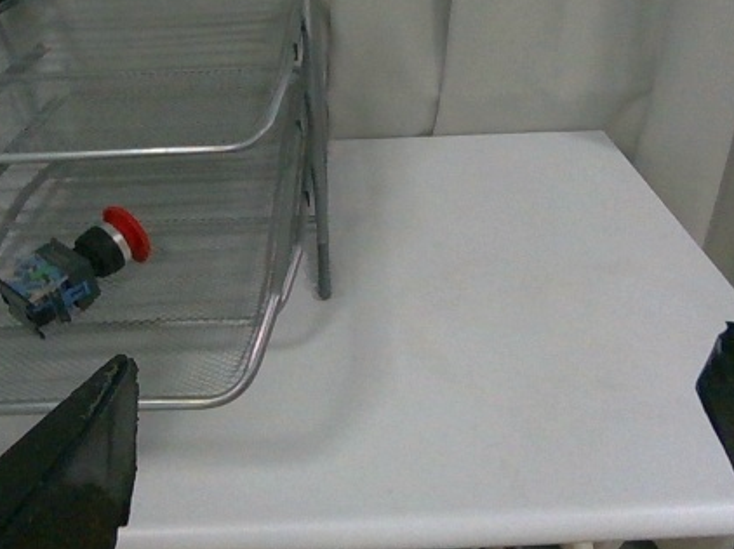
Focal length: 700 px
gap between jaw tips and the red cap at (117, 216), in cm? Roughly is fine.
33 cm
